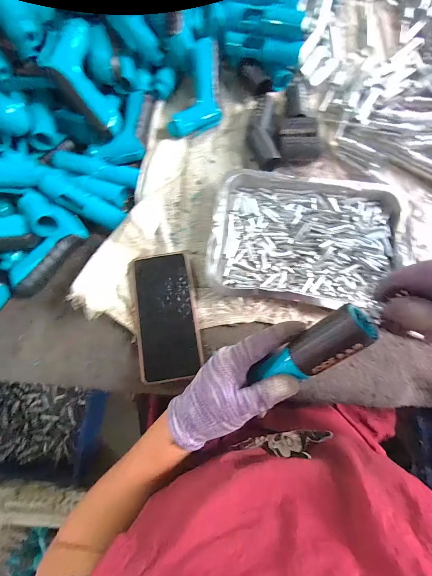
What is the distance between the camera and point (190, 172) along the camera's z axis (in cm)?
42.1

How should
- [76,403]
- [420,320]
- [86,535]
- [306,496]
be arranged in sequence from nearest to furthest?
[420,320] → [306,496] → [86,535] → [76,403]

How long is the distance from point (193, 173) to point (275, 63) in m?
0.220

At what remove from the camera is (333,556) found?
0.168 meters

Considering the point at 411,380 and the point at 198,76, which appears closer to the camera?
the point at 411,380

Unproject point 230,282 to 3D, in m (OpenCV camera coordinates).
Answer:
(0.020, -0.007, 0.357)

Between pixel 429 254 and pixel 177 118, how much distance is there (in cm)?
41.0

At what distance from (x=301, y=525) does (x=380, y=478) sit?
0.077 metres

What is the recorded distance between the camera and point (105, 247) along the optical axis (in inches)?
13.81

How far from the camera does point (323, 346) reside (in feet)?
0.685

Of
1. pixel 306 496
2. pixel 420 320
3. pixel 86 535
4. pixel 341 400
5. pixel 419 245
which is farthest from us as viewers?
pixel 419 245

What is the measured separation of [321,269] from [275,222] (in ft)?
0.294

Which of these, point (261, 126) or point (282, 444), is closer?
point (282, 444)

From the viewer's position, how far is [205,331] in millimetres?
345

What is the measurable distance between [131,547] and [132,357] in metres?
0.184

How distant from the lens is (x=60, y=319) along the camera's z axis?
361 mm

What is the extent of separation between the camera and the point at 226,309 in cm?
34.9

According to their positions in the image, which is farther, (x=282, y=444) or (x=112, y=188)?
(x=112, y=188)

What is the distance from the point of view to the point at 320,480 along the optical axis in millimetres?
221

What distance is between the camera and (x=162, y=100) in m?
0.445

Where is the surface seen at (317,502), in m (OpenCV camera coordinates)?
(0.077, 0.163, 0.206)

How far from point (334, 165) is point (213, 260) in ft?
0.811

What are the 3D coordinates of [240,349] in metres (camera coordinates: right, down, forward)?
(0.021, 0.053, 0.233)
